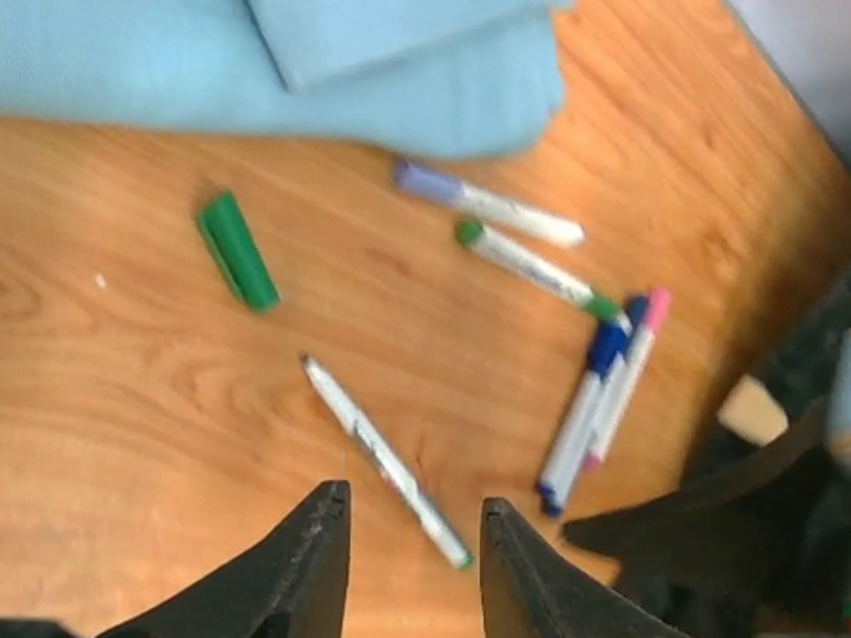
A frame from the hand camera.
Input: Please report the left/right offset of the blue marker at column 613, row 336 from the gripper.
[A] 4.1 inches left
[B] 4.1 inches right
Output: [B]
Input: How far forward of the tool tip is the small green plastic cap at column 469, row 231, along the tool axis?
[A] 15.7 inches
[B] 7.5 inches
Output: [B]
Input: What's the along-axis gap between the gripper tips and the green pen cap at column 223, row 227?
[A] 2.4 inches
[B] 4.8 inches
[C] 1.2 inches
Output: [B]
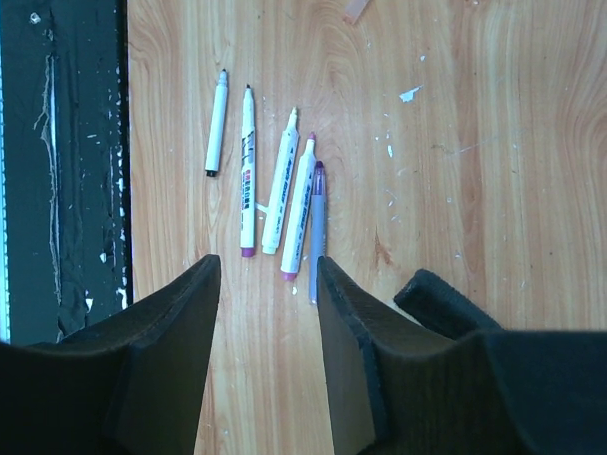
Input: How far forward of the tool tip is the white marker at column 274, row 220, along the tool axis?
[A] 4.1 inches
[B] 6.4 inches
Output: [A]
